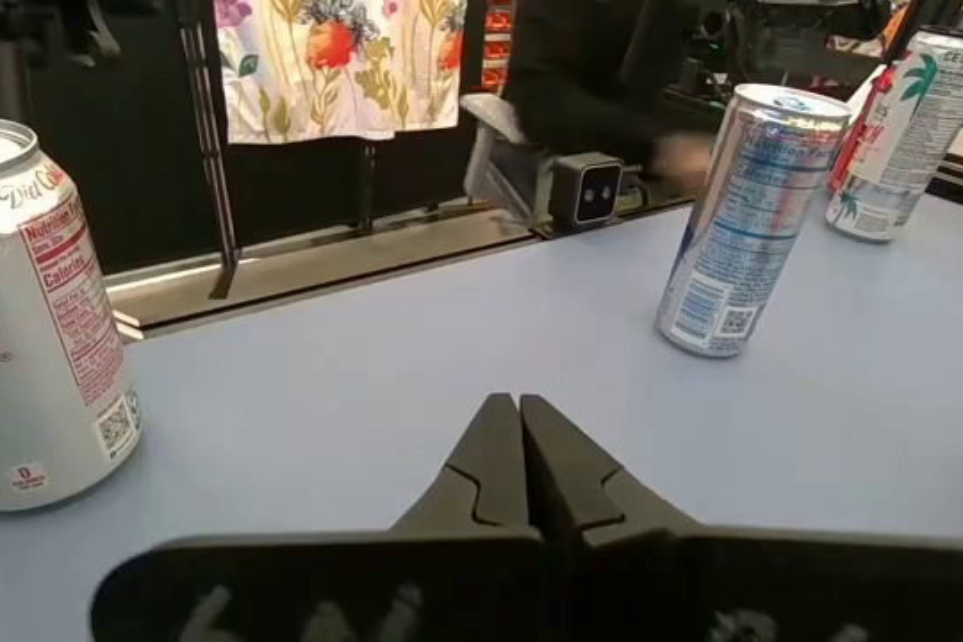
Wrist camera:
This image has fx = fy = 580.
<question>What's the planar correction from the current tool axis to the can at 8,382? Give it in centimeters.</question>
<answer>14.9cm left, 2.2cm down.</answer>
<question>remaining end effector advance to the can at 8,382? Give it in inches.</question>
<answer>Approx. 2.4in.</answer>
